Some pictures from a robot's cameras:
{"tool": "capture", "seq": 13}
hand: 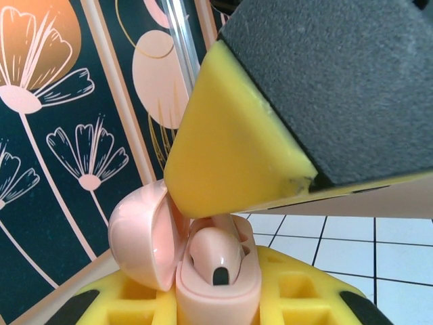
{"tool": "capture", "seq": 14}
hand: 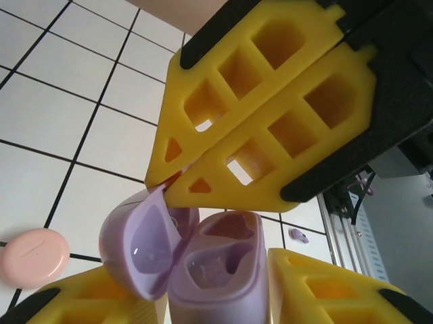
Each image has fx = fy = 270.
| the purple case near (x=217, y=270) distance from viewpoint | 0.06 meters. |
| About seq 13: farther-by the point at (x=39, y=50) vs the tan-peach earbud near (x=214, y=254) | 0.38 meters. |
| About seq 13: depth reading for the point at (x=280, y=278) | 0.07 meters. |
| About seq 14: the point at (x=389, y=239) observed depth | 0.55 meters. |
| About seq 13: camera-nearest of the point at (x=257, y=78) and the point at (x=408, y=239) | The point at (x=257, y=78). |
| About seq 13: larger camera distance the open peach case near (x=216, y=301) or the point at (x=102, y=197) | The point at (x=102, y=197). |
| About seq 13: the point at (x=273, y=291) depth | 0.06 meters. |
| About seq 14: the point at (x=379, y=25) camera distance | 0.06 meters. |
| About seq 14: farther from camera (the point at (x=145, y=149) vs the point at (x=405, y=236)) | The point at (x=405, y=236). |
